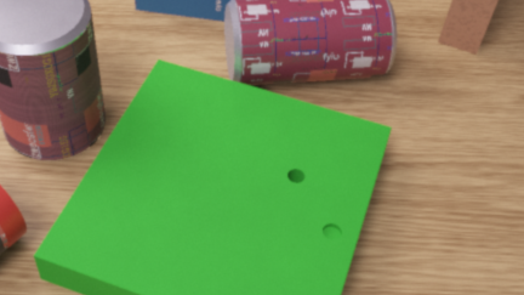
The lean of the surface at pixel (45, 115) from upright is 0°.
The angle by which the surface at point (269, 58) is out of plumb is 19°.
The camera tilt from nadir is 40°.
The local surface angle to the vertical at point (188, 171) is 90°.
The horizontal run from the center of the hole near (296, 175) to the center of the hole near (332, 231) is 2 inches.
